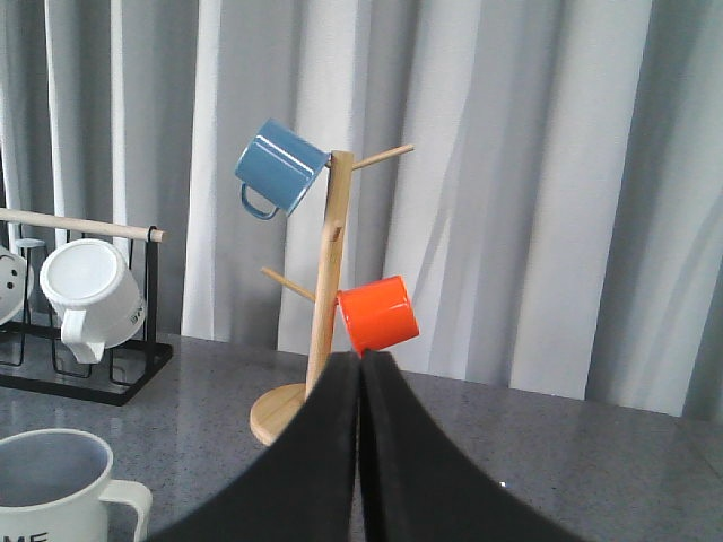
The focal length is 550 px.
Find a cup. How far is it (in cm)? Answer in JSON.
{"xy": [279, 164], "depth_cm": 50.5}
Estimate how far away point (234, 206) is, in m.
0.732
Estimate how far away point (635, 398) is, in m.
0.710
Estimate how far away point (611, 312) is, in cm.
70.1
